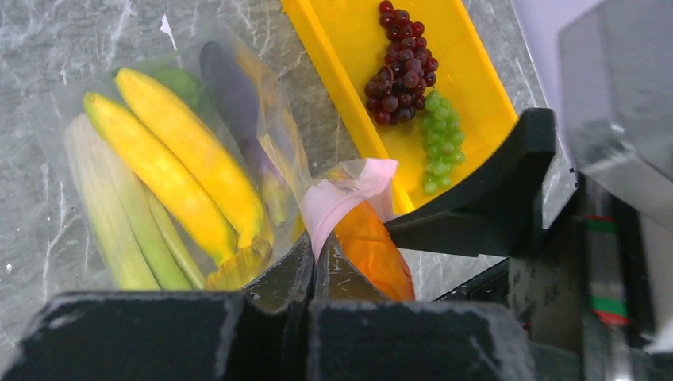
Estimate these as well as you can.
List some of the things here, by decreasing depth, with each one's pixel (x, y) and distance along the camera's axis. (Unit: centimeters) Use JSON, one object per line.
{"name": "yellow tray", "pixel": [345, 42], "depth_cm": 46.8}
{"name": "green grape bunch", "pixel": [442, 132], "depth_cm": 46.6}
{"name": "red grape bunch", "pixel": [394, 94], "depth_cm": 44.0}
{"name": "purple eggplant", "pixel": [235, 97], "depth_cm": 35.8}
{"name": "yellow banana", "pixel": [172, 121], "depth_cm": 27.9}
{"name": "yellow banana", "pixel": [172, 184], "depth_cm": 27.6}

